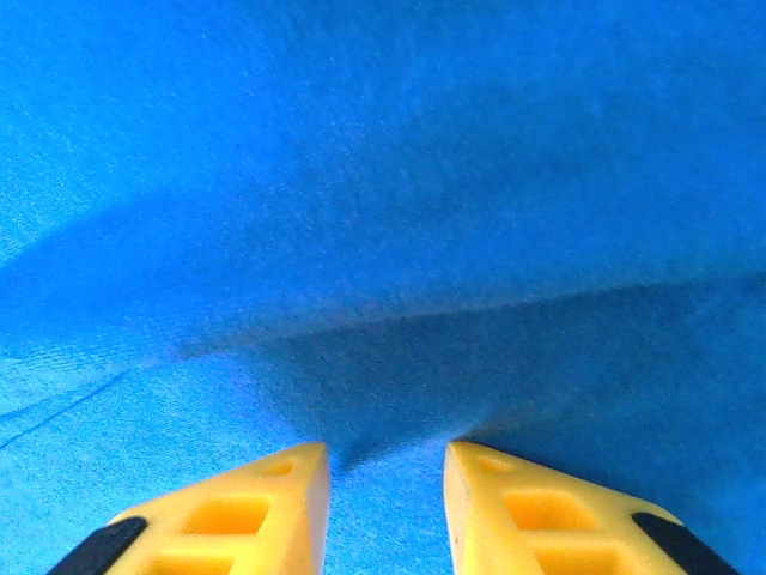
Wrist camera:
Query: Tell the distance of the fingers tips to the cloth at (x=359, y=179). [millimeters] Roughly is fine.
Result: 56 mm.
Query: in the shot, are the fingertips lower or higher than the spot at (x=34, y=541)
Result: Higher.
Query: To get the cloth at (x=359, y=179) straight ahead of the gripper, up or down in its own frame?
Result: Up.
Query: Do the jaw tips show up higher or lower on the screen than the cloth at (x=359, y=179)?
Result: Lower.
